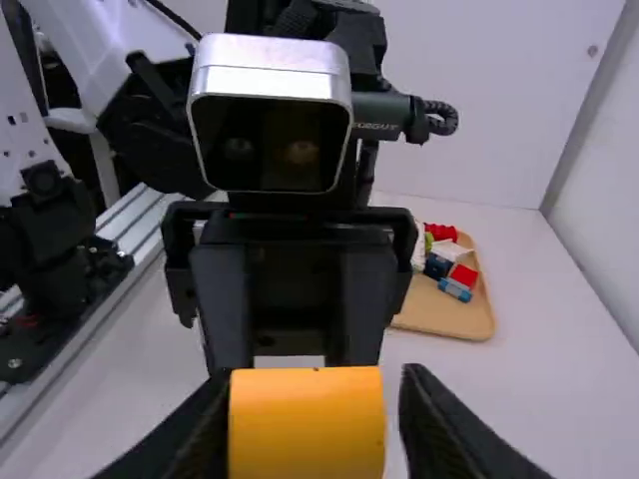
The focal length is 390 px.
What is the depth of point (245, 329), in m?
0.124
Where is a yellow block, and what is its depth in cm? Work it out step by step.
Location: (301, 423)
Endpoints: (229, 423), (384, 423)
Apparent size = 384 − 229 = 155 px
Physical size ≈ 3.1 cm
Depth = focal length × physical size ÷ apparent size = 390 × 3.1 ÷ 155 = 7.8 cm
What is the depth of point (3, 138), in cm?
30.3
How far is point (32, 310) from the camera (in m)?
0.411
